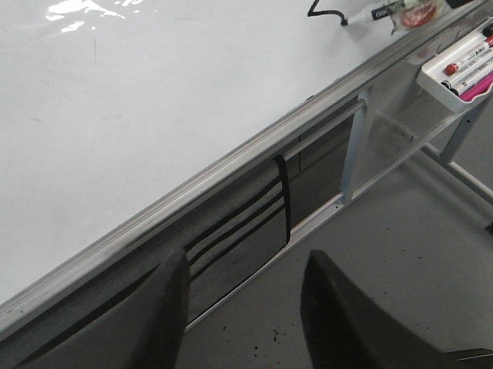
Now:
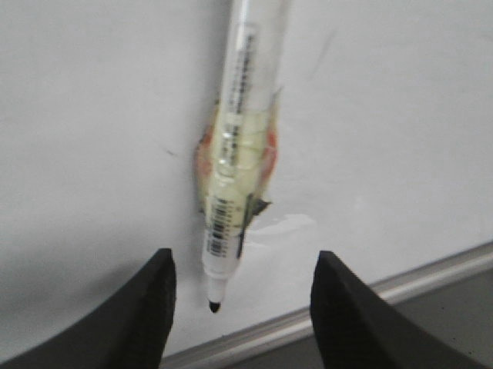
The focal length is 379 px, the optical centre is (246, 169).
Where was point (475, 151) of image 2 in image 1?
[243, 69]
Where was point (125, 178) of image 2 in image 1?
[19, 130]
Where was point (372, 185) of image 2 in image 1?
[183, 104]
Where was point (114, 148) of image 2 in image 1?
[5, 113]
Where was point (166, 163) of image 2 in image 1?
[40, 116]
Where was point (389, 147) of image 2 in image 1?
[182, 78]
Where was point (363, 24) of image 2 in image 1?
[128, 11]
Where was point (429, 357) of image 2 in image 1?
on the gripper
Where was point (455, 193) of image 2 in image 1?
[245, 98]
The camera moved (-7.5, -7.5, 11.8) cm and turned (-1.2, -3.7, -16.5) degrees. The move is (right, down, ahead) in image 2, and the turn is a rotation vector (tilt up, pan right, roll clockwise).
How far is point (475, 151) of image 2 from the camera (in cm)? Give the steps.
Match in image 1: (243, 69)
Lens distortion: small
Corrected for the turn = (243, 69) rotated by (1.2, 3.7, 16.5) degrees = (297, 67)
Shift in x = 297 − 475 = -178 px
Pixels from centre = 297 − 246 = 51 px
Depth = (focal length × move right − pixels from centre × move ahead) ÷ shift = (379 × (-7.5) − 51 × 11.8) ÷ (-178) = (-2842.5 − 601.8) ÷ (-178) = -3444.3 ÷ (-178) = 19.4 cm
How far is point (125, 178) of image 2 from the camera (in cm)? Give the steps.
Match in image 1: (19, 130)
Lens distortion: small
Corrected for the turn = (19, 130) rotated by (1.2, 3.7, 16.5) degrees = (71, 66)
Shift in y = 66 − 178 = -112 px
Pixels from centre = 66 − 169 = -103 px
Depth = (focal length × move down − pixels from centre × move ahead) ÷ shift = (379 × (-7.5) − (-103) × 11.8) ÷ (-112) = (-2842.5 − (-1215.4)) ÷ (-112) = -1627.1 ÷ (-112) = 14.5 cm
